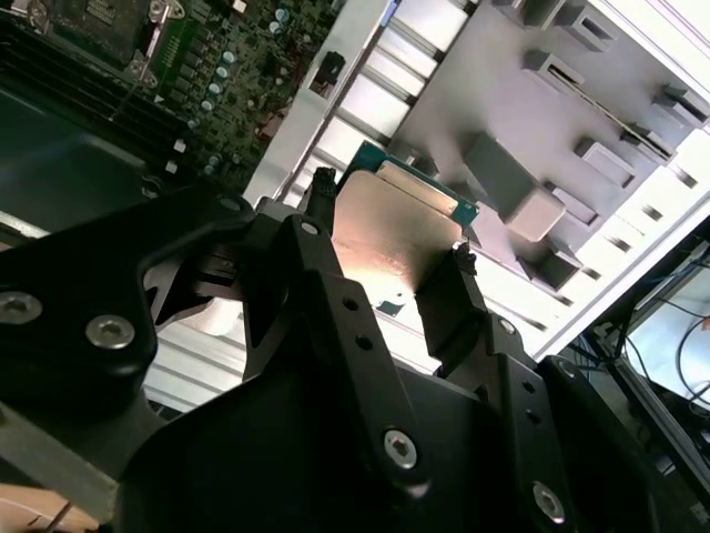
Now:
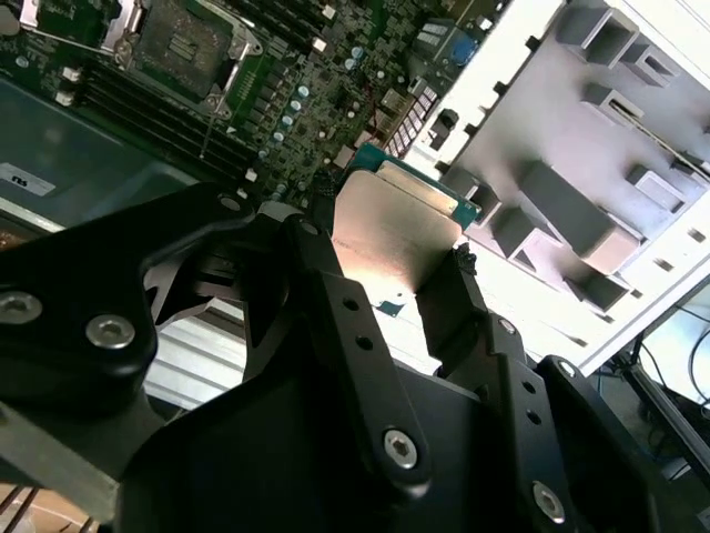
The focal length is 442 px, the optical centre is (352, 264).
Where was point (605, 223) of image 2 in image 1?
[528, 186]
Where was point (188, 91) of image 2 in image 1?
[110, 57]
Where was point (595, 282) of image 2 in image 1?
[548, 262]
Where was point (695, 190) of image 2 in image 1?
[645, 164]
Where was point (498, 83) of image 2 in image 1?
[437, 51]
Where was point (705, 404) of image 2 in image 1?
[693, 399]
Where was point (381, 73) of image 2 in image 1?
[307, 37]
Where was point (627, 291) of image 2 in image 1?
[578, 269]
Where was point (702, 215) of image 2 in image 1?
[657, 192]
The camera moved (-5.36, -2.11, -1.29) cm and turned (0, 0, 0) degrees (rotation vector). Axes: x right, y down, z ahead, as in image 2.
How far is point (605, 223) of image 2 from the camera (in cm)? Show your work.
Match in image 1: (528, 186)
Lens distortion: small
Without the rotation = (528, 186) rotated by (0, 0, 0) degrees = (528, 186)
Shift in x = 528 - 605 = -77 px
Pixels from centre = 528 - 352 = 176 px
Depth = (focal length · move right - pixels from centre · move ahead) / shift = (442 · (-5.36) - 176 · (-1.29)) / (-77) = (-2369.12 - (-227.04)) / (-77) = -2142.08 / (-77) = 27.8 cm
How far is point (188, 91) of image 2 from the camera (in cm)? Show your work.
Match in image 1: (110, 57)
Lens distortion: small
Without the rotation = (110, 57) rotated by (0, 0, 0) degrees = (110, 57)
Shift in x = 110 - 188 = -78 px
Pixels from centre = 110 - 352 = -242 px
Depth = (focal length · move right - pixels from centre · move ahead) / shift = (442 · (-5.36) - (-242) · (-1.29)) / (-78) = (-2369.12 - 312.18) / (-78) = -2681.3 / (-78) = 34.4 cm
